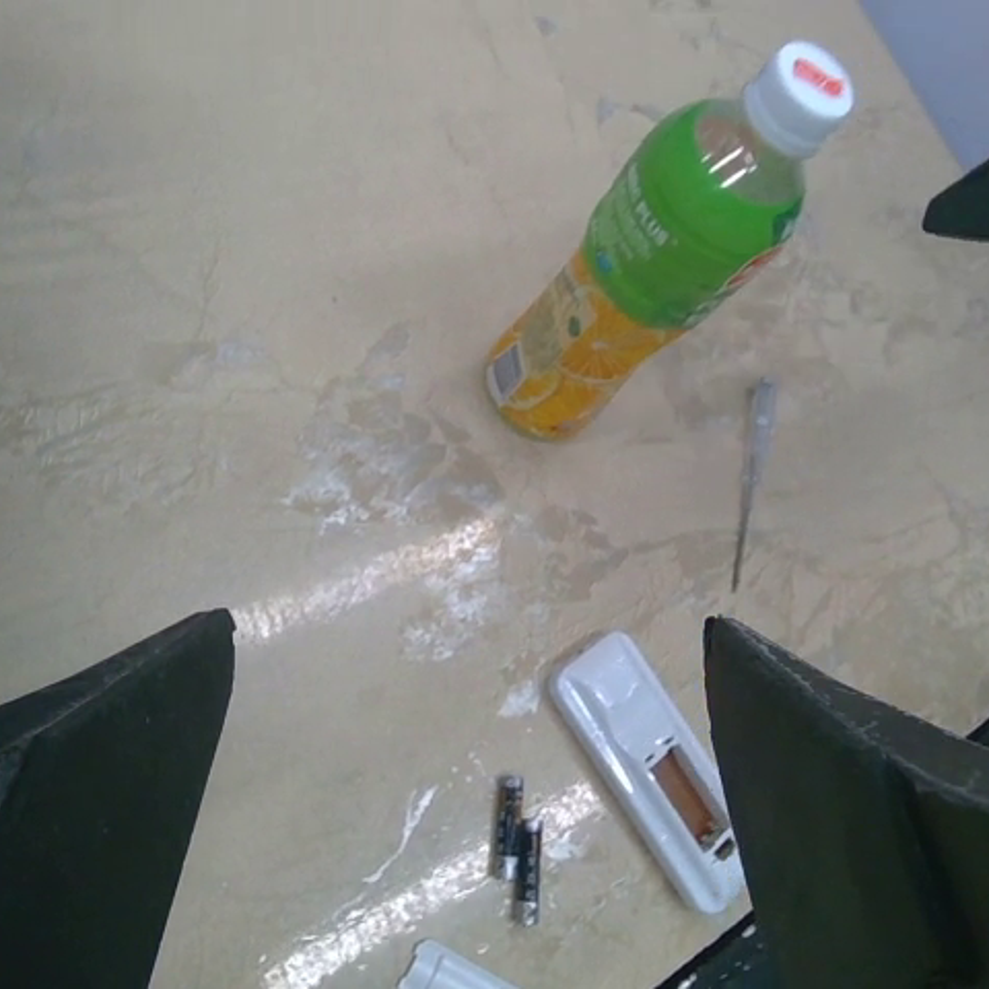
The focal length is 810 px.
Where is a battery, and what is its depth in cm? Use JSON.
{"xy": [512, 783], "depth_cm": 35.7}
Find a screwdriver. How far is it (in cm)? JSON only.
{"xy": [765, 396], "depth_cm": 49.4}
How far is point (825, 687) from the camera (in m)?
0.107
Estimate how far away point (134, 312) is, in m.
0.367
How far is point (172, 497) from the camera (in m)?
0.346
